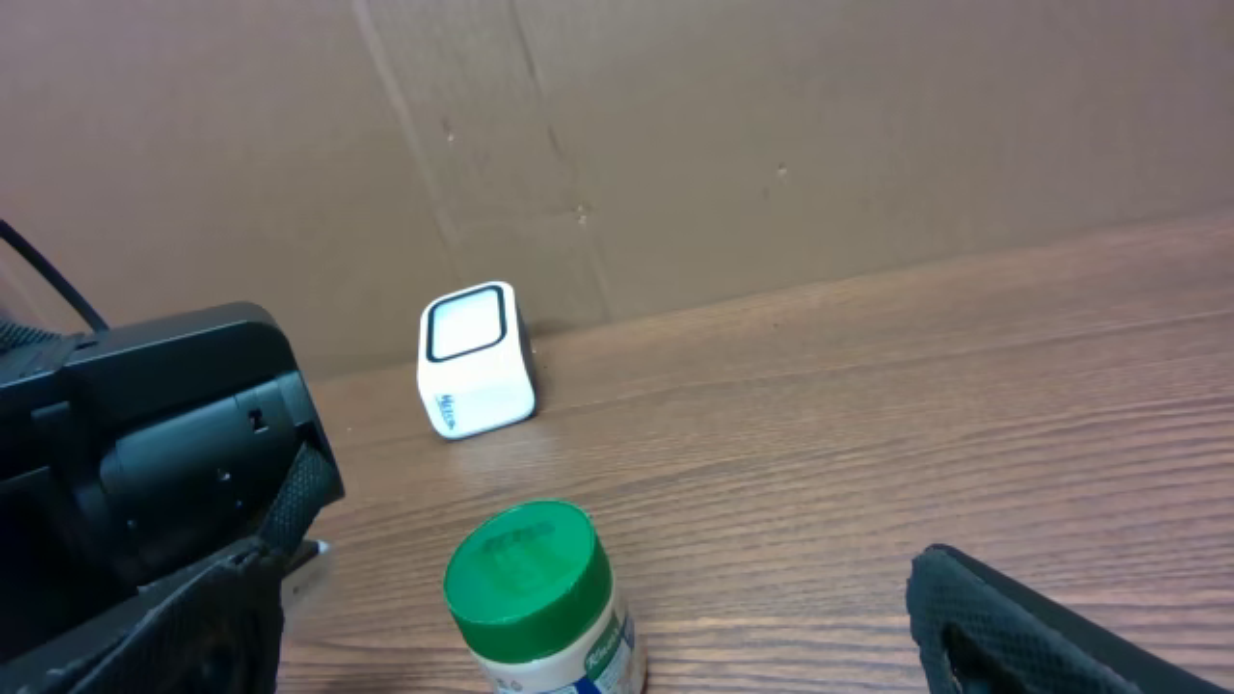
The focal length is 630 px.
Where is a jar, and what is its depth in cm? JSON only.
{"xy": [533, 596], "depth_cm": 23.3}
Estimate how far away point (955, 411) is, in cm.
38.4
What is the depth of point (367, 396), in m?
0.671
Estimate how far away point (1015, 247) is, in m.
0.556
